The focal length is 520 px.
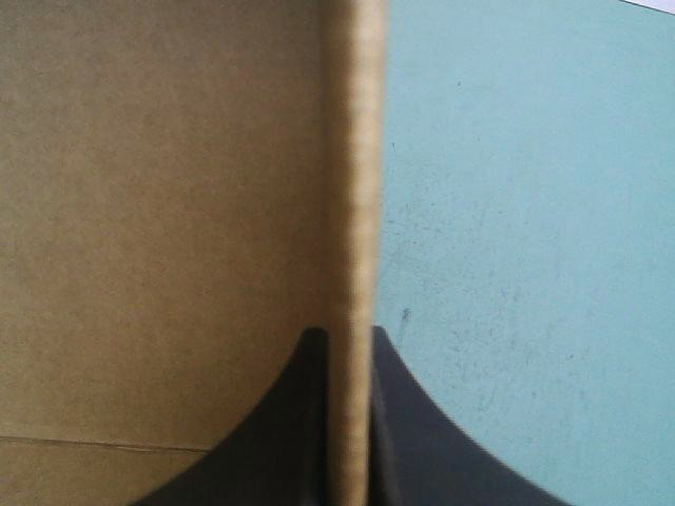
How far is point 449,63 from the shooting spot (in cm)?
47.5

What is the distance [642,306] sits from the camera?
42.7cm

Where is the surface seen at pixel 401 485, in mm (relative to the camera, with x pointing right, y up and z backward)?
(8, -31, -63)

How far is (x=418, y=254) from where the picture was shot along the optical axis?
0.42 m

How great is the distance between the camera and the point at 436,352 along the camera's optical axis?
39.9 cm

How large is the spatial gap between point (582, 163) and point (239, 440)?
0.46 m

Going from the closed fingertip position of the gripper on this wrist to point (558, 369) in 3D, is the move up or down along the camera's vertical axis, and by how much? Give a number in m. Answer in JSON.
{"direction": "down", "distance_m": 0.076}

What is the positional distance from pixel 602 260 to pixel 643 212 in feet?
0.20

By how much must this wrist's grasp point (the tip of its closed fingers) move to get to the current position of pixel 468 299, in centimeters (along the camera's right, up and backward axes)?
(10.4, -2.4, -29.1)

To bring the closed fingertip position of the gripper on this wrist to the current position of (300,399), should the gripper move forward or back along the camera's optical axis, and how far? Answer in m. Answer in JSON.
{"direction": "back", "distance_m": 0.036}

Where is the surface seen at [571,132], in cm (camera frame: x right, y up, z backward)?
(20.9, 8.6, -46.8)

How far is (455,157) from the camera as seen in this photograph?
449 millimetres

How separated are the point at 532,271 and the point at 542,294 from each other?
0.02m

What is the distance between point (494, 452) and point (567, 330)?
0.11m

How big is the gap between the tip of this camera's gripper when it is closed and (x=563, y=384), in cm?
33.9

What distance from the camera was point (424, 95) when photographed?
464 millimetres

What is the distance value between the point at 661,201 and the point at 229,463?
0.49 meters

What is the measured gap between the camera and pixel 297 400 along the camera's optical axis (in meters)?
0.09

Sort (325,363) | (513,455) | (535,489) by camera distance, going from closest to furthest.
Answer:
(535,489) < (325,363) < (513,455)

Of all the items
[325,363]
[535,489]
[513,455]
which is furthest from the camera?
[513,455]

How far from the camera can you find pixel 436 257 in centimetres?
42.1

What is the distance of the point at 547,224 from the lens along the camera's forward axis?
0.44 meters

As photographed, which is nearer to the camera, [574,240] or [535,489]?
[535,489]

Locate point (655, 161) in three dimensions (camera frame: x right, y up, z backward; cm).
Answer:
(28.4, 5.9, -46.8)

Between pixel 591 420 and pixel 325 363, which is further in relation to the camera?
pixel 591 420

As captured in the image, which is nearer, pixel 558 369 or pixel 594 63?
pixel 558 369

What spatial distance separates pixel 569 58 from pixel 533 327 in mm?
257
